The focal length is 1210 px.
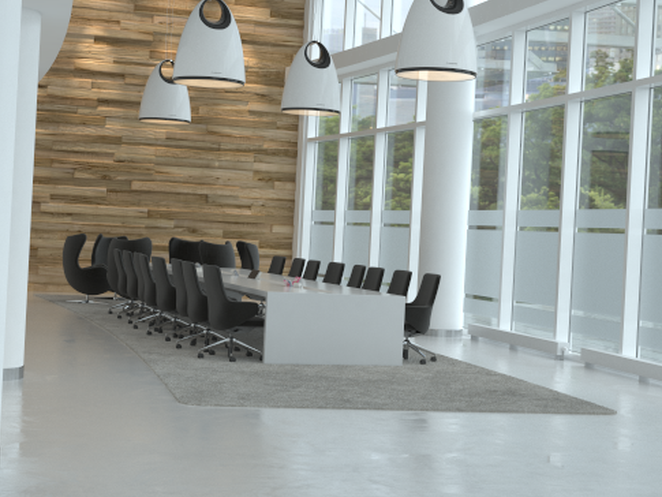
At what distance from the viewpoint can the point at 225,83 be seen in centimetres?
1450

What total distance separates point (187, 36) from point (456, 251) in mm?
5045

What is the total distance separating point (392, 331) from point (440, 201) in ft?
15.1

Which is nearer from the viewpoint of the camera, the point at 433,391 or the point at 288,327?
the point at 433,391

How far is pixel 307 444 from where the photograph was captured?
25.5ft

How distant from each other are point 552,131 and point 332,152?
7.93m

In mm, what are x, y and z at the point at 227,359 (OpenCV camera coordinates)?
(-1064, 1137, 12379)

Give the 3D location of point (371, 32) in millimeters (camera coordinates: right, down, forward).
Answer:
(725, -3855, 21537)

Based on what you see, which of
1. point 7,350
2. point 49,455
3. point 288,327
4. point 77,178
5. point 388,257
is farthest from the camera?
point 77,178

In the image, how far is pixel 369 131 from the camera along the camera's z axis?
21.1 meters

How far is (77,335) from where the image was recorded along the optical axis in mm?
14298

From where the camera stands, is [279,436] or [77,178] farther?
[77,178]

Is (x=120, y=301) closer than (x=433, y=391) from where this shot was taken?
No

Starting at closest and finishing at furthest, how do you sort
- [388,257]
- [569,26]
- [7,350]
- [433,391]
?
1. [7,350]
2. [433,391]
3. [569,26]
4. [388,257]

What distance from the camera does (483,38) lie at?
17205 millimetres

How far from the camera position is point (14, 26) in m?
6.38

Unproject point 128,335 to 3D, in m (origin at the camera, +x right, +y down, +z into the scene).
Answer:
(-2.43, 1.04, 14.48)

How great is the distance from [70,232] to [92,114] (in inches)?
89.7

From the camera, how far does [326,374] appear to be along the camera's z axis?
11.5 m

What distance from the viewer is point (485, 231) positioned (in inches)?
680

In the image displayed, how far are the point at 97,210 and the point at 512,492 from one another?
1716 centimetres

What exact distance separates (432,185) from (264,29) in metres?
8.01

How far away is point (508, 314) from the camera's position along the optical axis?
1640cm
